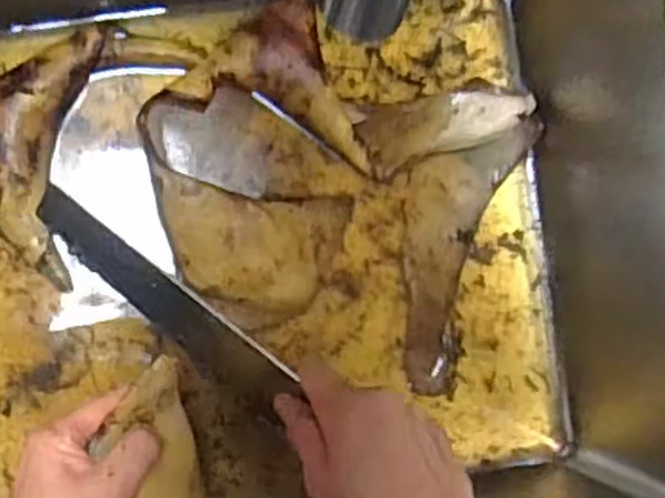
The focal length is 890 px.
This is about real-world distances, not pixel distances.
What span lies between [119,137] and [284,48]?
0.145 metres

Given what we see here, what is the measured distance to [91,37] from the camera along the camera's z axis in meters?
0.665

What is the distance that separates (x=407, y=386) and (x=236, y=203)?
0.681 feet

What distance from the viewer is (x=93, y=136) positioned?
0.692 meters

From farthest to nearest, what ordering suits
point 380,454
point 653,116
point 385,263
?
point 385,263 > point 653,116 > point 380,454

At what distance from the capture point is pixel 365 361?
0.725 meters

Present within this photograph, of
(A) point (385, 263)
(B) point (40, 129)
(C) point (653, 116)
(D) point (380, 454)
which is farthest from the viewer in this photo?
(A) point (385, 263)

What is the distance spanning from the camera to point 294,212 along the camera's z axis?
0.708 m

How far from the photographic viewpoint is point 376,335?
72.8cm

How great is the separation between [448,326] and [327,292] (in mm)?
108

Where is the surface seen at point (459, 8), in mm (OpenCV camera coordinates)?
(103, -195, 747)

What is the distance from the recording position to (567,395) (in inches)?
29.77

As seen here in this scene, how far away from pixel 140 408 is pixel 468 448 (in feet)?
1.204

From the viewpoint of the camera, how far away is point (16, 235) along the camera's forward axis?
25.93 inches

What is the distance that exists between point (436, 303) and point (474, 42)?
21.8 centimetres

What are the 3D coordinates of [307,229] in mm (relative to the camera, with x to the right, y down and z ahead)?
(-20, -15, 711)

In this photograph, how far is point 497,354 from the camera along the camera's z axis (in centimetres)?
75.2

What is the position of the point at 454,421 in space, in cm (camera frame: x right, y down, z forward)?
(10.3, 14.5, 74.4)

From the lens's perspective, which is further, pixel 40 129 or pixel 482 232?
pixel 482 232

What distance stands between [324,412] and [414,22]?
1.359 ft

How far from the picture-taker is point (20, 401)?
26.54 inches

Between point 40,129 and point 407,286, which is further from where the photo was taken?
point 407,286
